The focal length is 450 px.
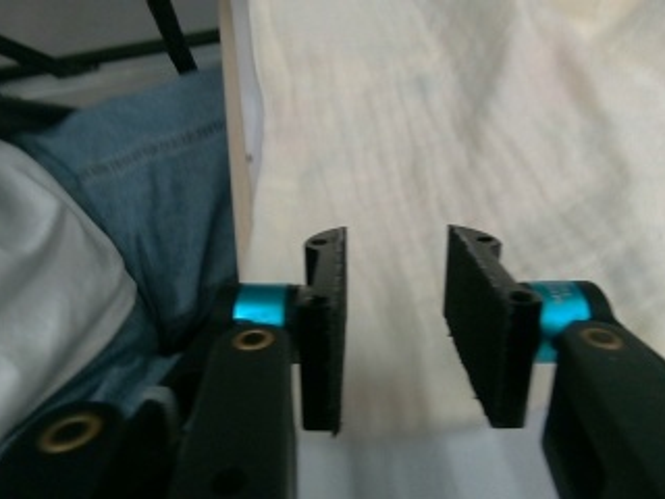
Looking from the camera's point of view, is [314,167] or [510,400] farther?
[314,167]

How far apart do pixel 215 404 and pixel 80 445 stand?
0.050 feet

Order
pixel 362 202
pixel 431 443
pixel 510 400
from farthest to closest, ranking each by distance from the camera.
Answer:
pixel 362 202
pixel 431 443
pixel 510 400

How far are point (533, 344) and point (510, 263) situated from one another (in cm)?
8.1

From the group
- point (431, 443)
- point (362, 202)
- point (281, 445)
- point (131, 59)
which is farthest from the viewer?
point (131, 59)

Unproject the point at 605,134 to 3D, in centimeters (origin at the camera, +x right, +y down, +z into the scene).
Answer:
(10.6, -4.5, 16.9)

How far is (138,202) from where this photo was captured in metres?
0.32

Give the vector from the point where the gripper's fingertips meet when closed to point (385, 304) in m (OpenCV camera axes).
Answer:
(0.004, 0.011, 0.033)

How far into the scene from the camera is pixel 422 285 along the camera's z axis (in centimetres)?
14.6

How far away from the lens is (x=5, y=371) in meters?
0.22

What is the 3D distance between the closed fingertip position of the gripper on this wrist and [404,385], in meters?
0.04

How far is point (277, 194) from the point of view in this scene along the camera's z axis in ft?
0.58

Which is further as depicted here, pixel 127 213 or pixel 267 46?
pixel 127 213

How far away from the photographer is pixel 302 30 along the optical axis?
0.24 meters

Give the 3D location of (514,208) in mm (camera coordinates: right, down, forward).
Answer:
(64, -14, 157)

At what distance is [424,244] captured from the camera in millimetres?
155

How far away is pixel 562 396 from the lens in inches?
2.61

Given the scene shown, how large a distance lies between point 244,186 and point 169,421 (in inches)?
5.17

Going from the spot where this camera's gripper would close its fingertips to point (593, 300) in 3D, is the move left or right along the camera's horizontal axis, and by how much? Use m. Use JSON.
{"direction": "right", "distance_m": 0.031}

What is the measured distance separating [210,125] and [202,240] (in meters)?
0.09

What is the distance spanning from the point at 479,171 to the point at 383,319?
0.228 feet

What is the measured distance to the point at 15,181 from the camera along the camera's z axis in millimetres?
280

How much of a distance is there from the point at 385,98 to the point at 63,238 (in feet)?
0.67

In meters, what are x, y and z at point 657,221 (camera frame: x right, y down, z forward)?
(0.109, -0.009, 0.146)

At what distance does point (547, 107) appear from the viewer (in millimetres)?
181

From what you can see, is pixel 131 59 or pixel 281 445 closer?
pixel 281 445

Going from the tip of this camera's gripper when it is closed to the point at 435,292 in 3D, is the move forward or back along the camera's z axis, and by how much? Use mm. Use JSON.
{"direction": "forward", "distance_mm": 33}
